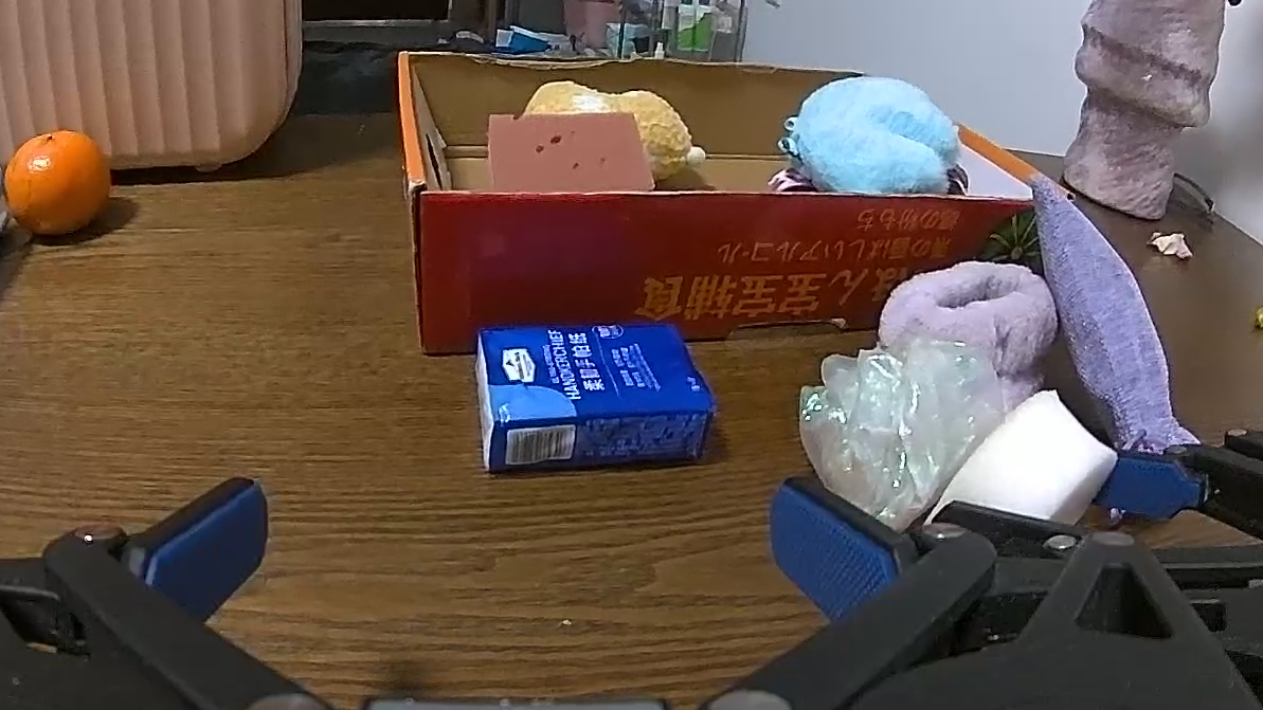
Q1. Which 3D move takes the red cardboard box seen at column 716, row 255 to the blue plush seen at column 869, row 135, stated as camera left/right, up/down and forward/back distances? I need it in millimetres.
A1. right by 90, up by 60, forward by 43

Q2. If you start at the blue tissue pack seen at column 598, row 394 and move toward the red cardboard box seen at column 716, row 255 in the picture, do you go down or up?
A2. up

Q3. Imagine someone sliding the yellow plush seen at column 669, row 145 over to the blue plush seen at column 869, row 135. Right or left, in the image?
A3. right

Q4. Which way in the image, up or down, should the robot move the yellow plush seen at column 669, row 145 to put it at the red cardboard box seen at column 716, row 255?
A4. down

